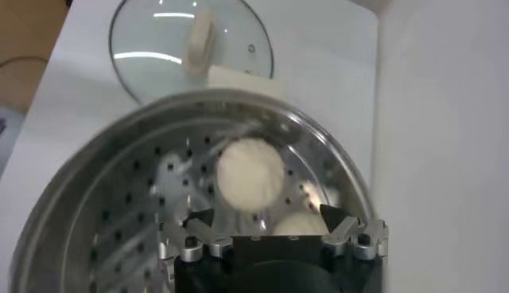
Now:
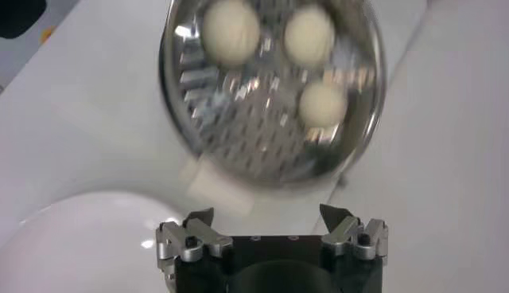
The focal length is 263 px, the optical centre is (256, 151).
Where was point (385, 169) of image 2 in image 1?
[418, 243]
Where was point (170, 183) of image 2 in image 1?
out of view
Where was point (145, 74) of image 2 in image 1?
hidden
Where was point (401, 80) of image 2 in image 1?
[388, 115]
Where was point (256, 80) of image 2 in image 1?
hidden
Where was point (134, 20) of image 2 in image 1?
hidden
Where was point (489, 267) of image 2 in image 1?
out of view
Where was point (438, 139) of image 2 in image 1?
[469, 194]
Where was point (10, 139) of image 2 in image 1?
out of view
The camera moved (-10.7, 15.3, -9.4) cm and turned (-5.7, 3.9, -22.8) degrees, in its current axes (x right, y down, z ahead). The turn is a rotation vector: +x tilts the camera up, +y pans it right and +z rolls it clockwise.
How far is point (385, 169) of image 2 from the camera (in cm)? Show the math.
Match in image 1: (418, 243)
Lens distortion: small
With the camera's turn undone = (418, 243) rotated by (5.7, -3.9, 22.8) degrees = (350, 260)
Shift in y = 260 − 169 = 91 px
Pixels from centre = 260 − 151 = 109 px
Depth = (focal length × move down − pixels from centre × move ahead) ÷ shift = (263 × 15.3 − 109 × (-9.4)) ÷ 91 = (4023.9 − (-1024.6)) ÷ 91 = 5048.5 ÷ 91 = 55.5 cm
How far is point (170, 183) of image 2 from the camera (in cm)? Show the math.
Match in image 1: out of view, so can't triangulate
Depth by eye ≈ 46.5 cm
